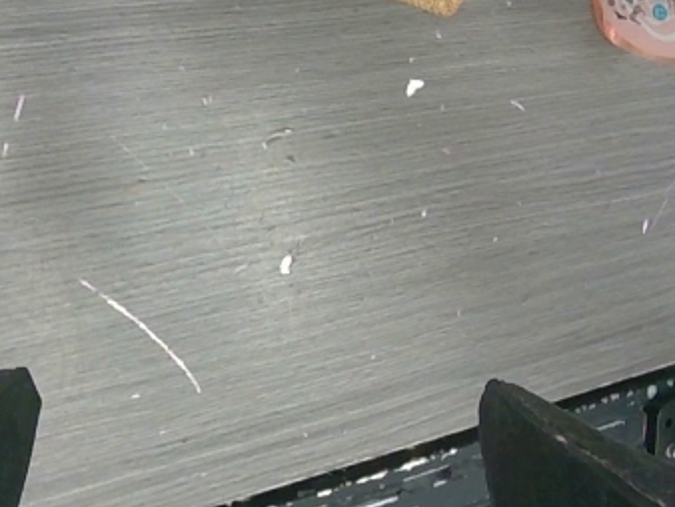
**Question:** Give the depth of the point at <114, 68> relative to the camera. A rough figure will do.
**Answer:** Depth: 32 cm.

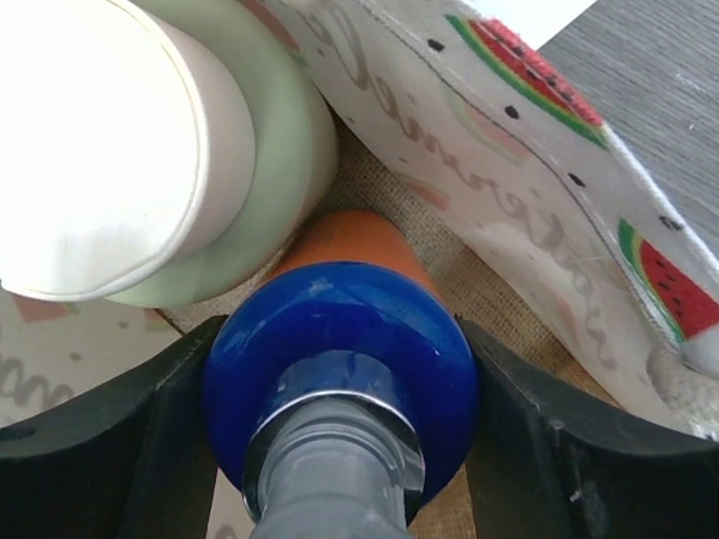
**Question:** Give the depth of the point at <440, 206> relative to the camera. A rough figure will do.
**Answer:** Depth: 21 cm.

